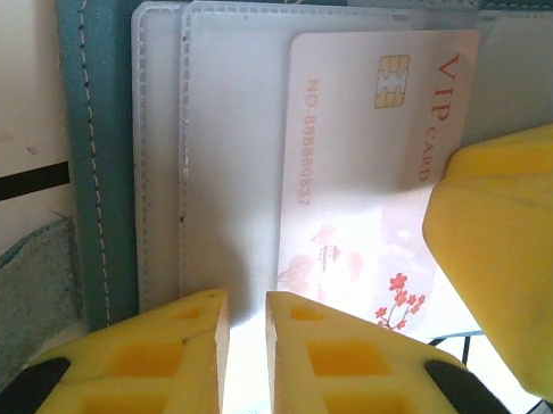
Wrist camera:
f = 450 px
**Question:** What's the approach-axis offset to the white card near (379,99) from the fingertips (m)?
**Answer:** About 0.021 metres.

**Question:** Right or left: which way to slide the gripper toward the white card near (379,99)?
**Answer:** Right.

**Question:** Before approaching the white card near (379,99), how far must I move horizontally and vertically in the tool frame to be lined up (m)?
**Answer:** Right 0.028 metres and up 0.039 metres.

